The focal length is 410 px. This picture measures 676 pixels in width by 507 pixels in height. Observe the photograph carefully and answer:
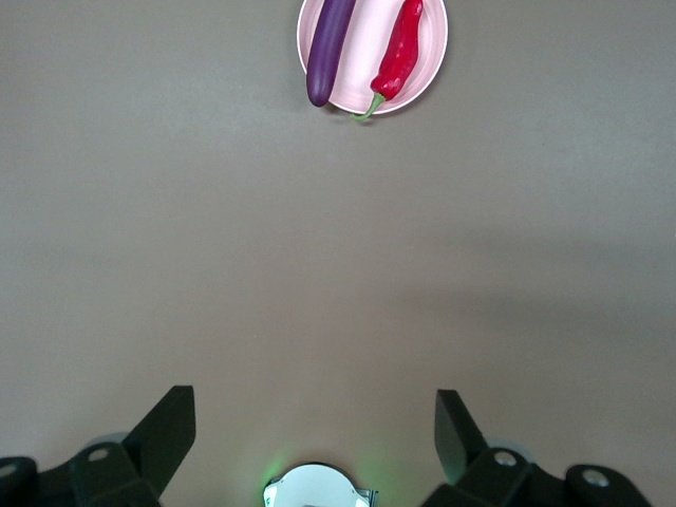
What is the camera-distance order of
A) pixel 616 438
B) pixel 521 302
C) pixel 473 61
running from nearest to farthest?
pixel 473 61
pixel 521 302
pixel 616 438

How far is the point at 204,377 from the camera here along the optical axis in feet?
2.293

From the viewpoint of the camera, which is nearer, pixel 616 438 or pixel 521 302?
pixel 521 302

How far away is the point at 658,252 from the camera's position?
0.600m

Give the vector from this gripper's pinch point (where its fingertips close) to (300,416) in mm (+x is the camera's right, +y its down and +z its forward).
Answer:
(-60, 211, 540)

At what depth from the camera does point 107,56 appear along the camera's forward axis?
23.22 inches

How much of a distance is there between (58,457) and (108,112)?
63.7cm

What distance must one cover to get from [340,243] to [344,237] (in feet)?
0.039

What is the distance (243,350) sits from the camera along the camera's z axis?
2.238 feet

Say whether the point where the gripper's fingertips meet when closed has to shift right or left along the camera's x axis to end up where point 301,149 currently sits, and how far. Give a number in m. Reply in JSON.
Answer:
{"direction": "left", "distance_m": 0.048}

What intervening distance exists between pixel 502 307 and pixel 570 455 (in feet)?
0.970

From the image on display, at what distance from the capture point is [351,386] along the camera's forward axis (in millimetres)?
684

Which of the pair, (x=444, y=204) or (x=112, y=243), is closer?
(x=444, y=204)

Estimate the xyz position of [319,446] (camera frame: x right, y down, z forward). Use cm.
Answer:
(-3.8, 33.0, 71.5)

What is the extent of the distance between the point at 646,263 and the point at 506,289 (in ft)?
0.678

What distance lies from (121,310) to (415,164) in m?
0.532

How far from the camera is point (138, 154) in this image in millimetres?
619

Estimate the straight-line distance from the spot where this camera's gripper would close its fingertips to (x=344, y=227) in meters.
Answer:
0.472

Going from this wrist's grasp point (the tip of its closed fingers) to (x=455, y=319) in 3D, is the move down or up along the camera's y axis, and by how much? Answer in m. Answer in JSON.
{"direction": "down", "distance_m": 0.035}

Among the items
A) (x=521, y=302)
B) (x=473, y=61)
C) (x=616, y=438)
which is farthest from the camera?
(x=616, y=438)

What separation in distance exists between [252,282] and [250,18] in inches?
15.09

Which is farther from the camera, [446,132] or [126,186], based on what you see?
[126,186]

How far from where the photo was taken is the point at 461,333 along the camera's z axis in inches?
25.57

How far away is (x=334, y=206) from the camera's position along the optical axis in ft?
2.026

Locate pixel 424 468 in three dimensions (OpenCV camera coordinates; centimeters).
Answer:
(14.5, 36.8, 71.1)

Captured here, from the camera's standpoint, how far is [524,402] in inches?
26.35

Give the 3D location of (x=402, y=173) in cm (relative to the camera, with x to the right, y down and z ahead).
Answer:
(9.0, -12.3, 60.0)
